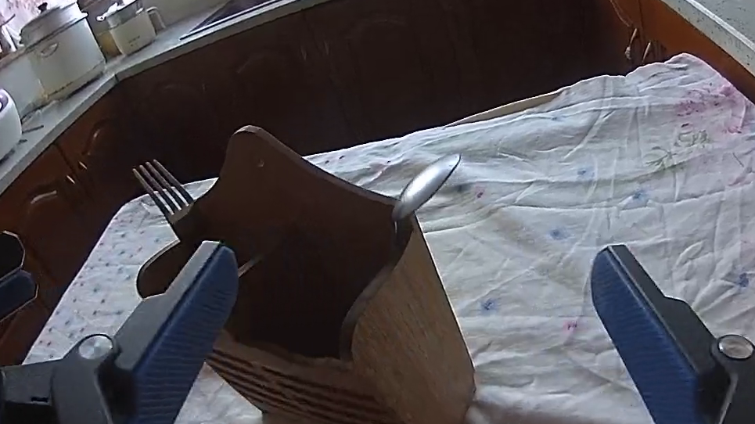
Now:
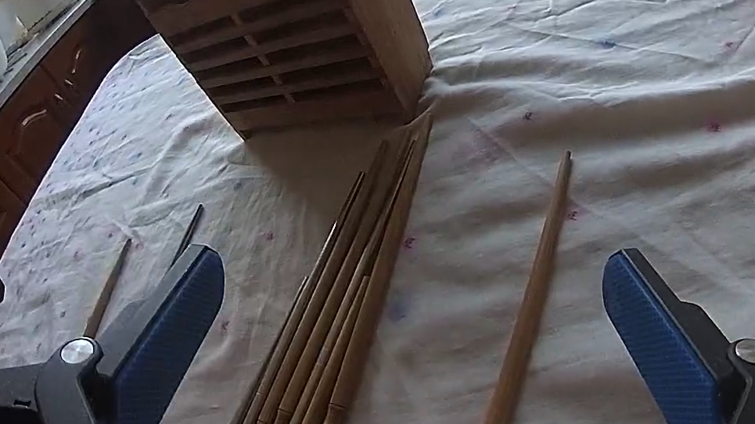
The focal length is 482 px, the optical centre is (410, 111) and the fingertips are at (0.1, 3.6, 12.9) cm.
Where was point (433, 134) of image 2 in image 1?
out of view
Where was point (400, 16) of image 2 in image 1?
[444, 365]
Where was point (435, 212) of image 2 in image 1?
out of view
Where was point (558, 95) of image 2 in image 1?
out of view
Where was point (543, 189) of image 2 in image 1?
out of view
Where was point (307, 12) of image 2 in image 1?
[342, 397]
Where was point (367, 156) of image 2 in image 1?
out of view
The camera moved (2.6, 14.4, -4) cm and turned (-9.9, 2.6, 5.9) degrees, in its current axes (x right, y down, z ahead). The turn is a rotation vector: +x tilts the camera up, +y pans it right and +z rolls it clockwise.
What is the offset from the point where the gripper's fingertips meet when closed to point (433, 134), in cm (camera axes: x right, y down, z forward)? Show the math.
Match in image 1: out of view, so can't triangulate
Estimated depth ≈ 26.0 cm
Right of the camera = (x − centre x) × depth ÷ focal length = (433 − 410) × 26.0 ÷ 482 = 1.2 cm
Down from the camera = (y − centre y) × depth ÷ focal length = (134 − 111) × 26.0 ÷ 482 = 1.2 cm
From the fingertips = (right, down, depth) − fingertips = (1.2, 1.2, 26.0) − (0.1, 3.6, 12.9) = (1.1, -2.4, 13.1) cm
If I closed now, would that point be between the fingertips? no
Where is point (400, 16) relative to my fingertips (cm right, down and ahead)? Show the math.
Match in image 1: (444, 365)
Lens distortion: too large to triangulate
Estimated depth ≈ 27.3 cm
Right of the camera = (x − centre x) × depth ÷ focal length = (400 − 410) × 27.3 ÷ 482 = -0.6 cm
Down from the camera = (y − centre y) × depth ÷ focal length = (16 − 111) × 27.3 ÷ 482 = -5.4 cm
From the fingertips = (right, down, depth) − fingertips = (-0.6, -5.4, 27.3) − (0.1, 3.6, 12.9) = (-0.7, -9.0, 14.4) cm
If I closed now, would that point be between the fingertips? no
